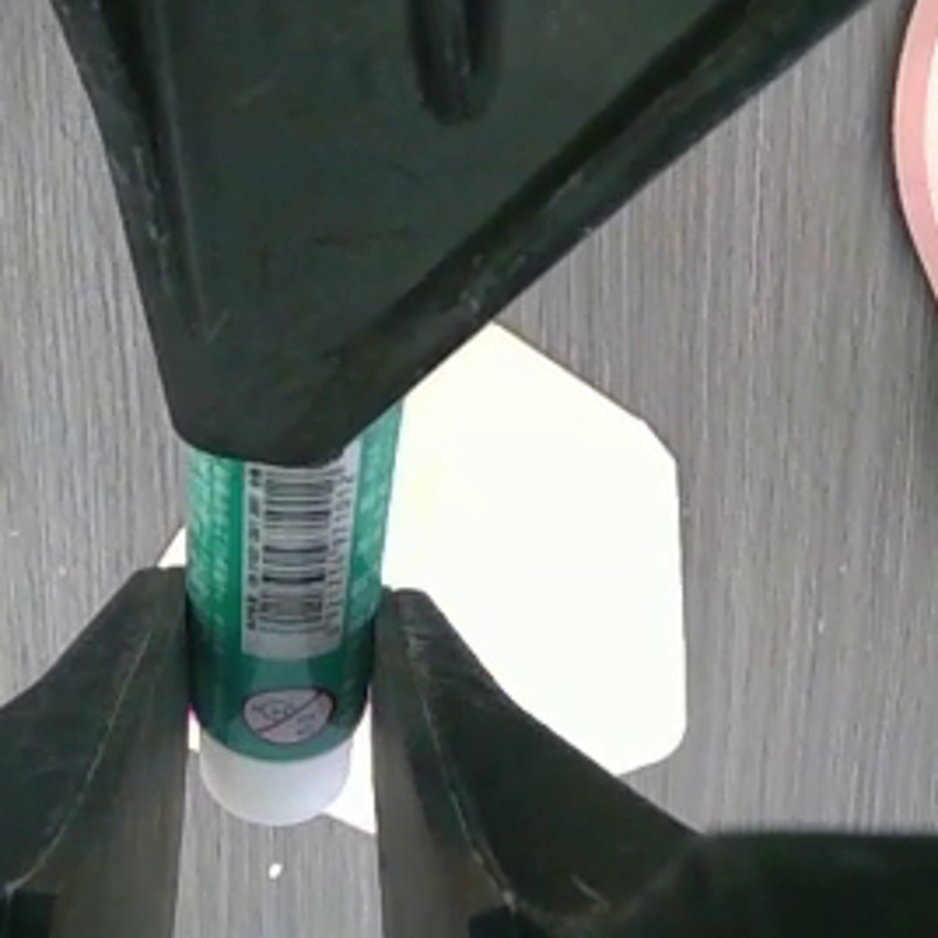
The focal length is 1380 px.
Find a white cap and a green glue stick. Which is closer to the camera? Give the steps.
White cap: at (271, 792), depth ≈ 14.2 cm
Green glue stick: at (285, 540), depth ≈ 12.0 cm
Depths: 12.0 < 14.2
Closer to the camera: green glue stick
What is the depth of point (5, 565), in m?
0.40
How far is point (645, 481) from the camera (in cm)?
44.5
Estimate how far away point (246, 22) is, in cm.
8.0
